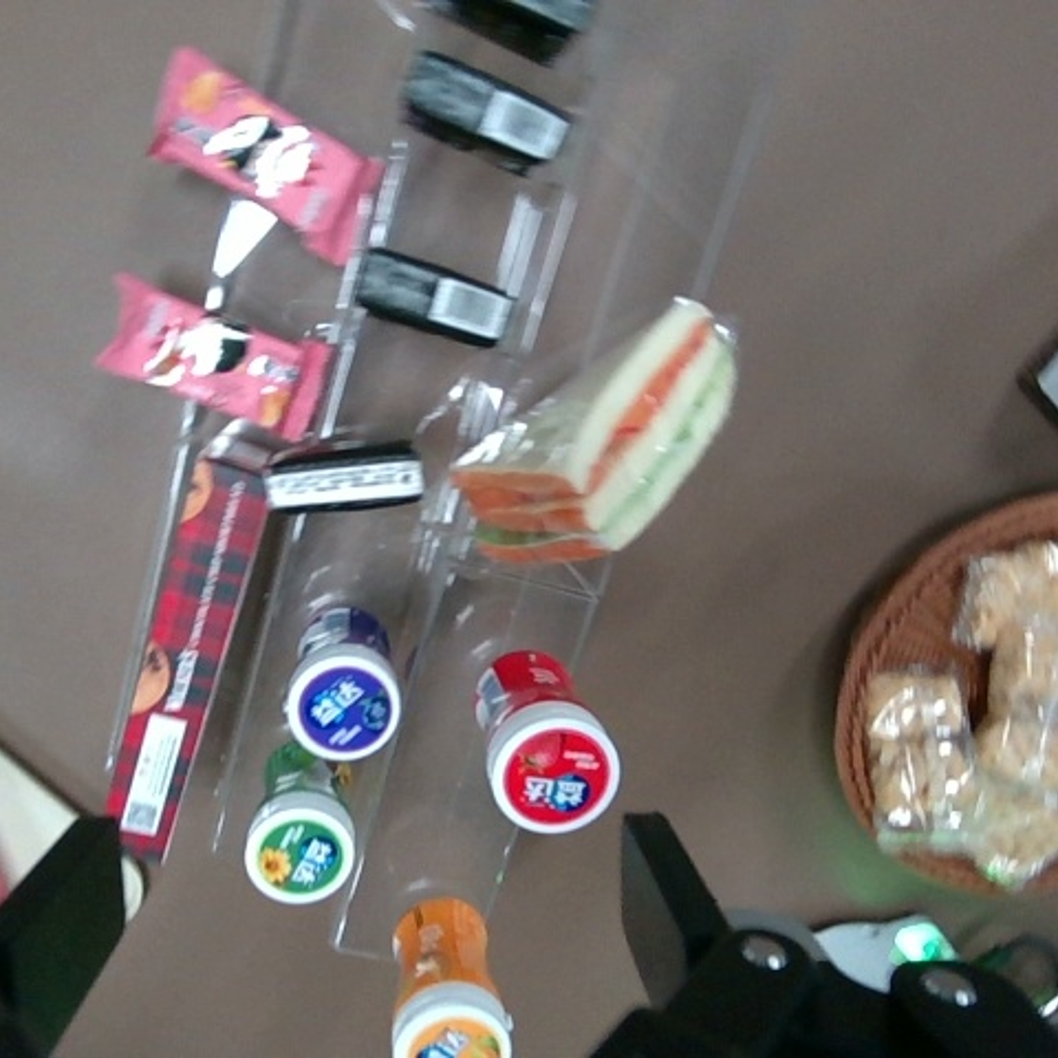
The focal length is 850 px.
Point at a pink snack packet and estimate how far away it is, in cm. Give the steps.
Location: (219, 131)
Endpoints: (161, 96), (356, 213)
Apparent span = √((356 − 161)² + (213 − 96)²) = 227 px
Actual span ≈ 11.5 cm
Depth = focal length × actual span / apparent span = 850 × 11.5 / 227 = 43.1 cm
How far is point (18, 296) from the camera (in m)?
0.516
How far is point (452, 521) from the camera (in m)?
0.554
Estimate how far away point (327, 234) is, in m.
0.463
